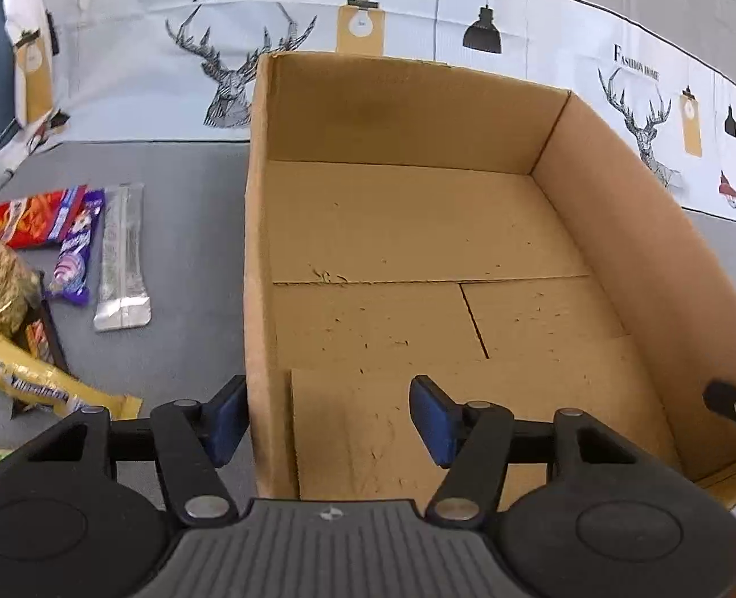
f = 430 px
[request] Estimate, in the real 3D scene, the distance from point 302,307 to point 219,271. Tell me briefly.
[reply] The Euclidean distance from point 302,307 to point 219,271 measures 8.0 cm.
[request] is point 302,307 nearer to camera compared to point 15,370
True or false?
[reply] False.
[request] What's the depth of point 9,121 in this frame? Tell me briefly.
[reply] Relative to the camera, point 9,121 sits at a depth of 31.1 cm.
